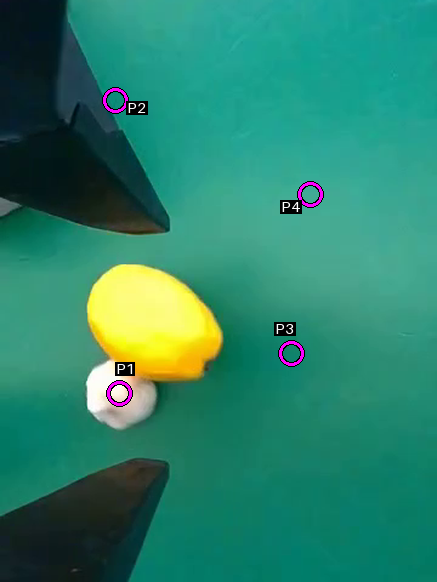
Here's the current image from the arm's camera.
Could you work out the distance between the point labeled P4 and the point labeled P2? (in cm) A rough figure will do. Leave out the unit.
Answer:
13
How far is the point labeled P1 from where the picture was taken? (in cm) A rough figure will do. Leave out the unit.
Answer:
19
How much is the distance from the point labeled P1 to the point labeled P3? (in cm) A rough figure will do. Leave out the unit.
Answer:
9
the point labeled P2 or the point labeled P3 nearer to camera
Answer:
point labeled P3
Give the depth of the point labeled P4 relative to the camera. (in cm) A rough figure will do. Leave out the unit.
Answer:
21
